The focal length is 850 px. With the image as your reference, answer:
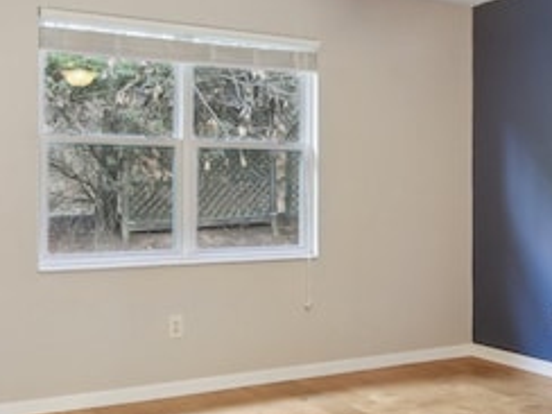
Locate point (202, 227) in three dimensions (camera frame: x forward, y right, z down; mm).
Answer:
(4920, -396, 106)

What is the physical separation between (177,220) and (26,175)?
846mm

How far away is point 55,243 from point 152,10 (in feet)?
4.28

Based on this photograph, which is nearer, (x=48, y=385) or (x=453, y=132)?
(x=48, y=385)

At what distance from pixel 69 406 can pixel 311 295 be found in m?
1.44

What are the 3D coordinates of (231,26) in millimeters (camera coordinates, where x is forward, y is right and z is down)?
(4812, -240, -1020)

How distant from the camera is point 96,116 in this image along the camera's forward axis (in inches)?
183

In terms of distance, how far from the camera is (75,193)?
4617 mm

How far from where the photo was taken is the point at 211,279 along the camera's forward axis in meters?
4.85

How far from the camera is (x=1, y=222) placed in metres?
4.34

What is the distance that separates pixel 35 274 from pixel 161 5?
152cm

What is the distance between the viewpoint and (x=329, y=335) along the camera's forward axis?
5183mm

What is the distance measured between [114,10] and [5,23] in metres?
0.53

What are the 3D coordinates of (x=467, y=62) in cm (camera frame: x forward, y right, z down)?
(558, 129, -97)

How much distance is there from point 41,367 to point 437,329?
2.44 meters

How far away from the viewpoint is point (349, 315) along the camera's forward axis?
5247 millimetres

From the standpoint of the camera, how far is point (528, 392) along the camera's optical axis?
15.1 ft

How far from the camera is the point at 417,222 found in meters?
5.46

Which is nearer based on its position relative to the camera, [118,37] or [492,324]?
[118,37]

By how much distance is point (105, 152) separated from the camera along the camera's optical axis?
467 centimetres
